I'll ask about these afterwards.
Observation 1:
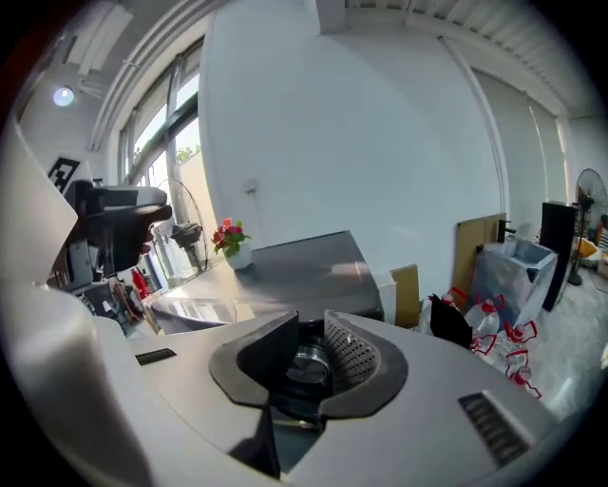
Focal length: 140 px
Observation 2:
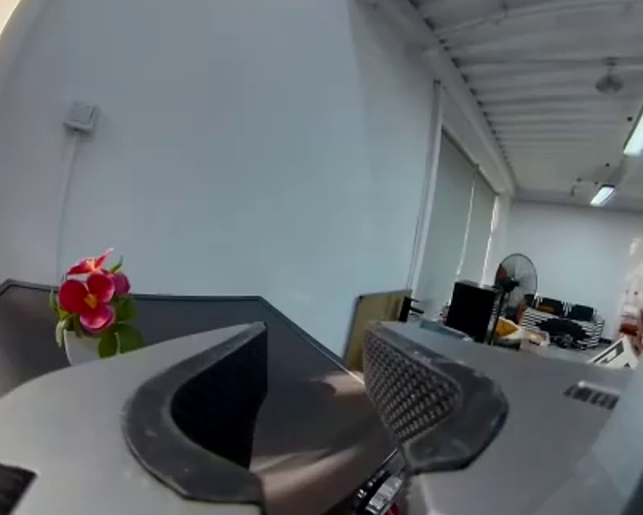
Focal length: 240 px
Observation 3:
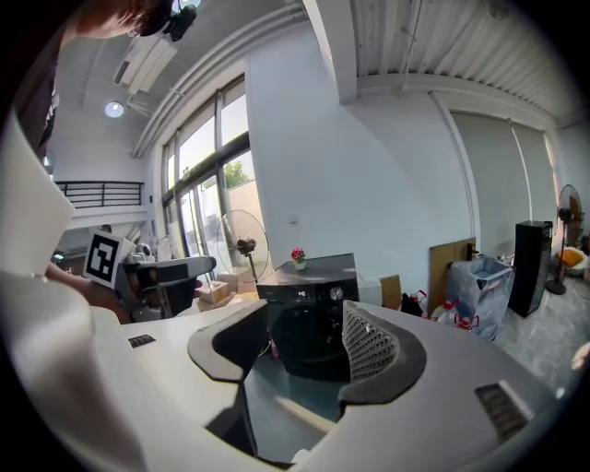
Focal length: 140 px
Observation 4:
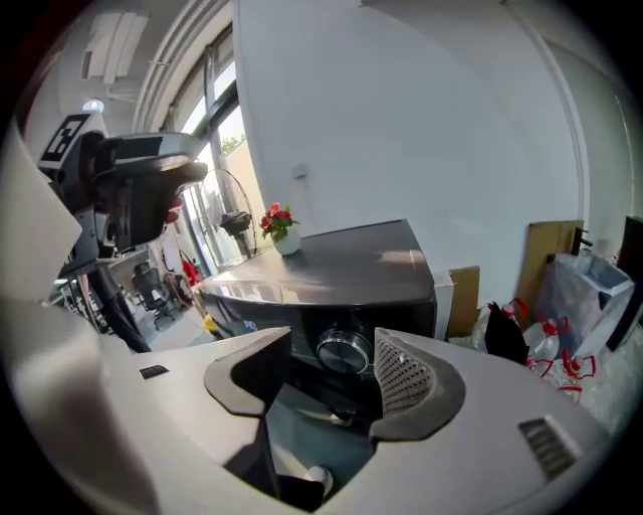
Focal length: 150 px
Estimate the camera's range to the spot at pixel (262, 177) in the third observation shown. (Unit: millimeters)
Along the camera's viewing axis, the spot at pixel (262, 177) in the third observation shown is 1545 millimeters out.

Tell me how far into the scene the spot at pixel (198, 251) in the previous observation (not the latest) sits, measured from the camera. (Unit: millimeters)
Looking through the camera, the spot at pixel (198, 251) in the previous observation (not the latest) is about 2573 millimeters away.

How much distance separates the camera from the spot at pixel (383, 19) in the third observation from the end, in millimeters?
The spot at pixel (383, 19) in the third observation from the end lies at roughly 1025 millimeters from the camera.

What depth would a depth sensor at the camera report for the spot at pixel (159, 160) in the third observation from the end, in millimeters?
The depth of the spot at pixel (159, 160) in the third observation from the end is 611 millimeters.

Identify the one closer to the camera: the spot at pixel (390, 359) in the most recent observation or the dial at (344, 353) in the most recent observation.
Between the spot at pixel (390, 359) in the most recent observation and the dial at (344, 353) in the most recent observation, the one more in the foreground is the spot at pixel (390, 359) in the most recent observation.

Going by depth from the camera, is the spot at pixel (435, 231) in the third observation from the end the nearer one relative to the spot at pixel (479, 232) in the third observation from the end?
yep

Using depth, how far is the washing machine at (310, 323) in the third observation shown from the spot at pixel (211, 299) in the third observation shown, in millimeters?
Going straight from the washing machine at (310, 323) in the third observation shown to the spot at pixel (211, 299) in the third observation shown covers 1285 millimeters.

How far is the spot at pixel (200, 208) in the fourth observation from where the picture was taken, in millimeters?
The range from the camera to the spot at pixel (200, 208) in the fourth observation is 2029 millimeters.

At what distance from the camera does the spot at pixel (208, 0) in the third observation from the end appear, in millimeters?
From the lens, the spot at pixel (208, 0) in the third observation from the end is about 495 millimeters away.

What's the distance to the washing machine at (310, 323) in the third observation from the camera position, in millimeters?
The washing machine at (310, 323) in the third observation sits 711 millimeters from the camera.

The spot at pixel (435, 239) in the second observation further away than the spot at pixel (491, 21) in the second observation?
yep

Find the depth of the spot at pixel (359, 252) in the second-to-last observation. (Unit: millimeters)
The spot at pixel (359, 252) in the second-to-last observation lies at roughly 1314 millimeters from the camera.

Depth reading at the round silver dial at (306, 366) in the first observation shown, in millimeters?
From where the picture was taken, the round silver dial at (306, 366) in the first observation shown is about 143 millimeters away.

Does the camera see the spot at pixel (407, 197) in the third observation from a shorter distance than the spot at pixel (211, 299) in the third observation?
yep

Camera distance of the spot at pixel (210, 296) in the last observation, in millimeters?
The spot at pixel (210, 296) in the last observation is at a depth of 309 millimeters.

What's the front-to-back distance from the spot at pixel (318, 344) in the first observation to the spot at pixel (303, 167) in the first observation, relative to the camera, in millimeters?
From the camera, the spot at pixel (303, 167) in the first observation is more distant than the spot at pixel (318, 344) in the first observation by 662 millimeters.

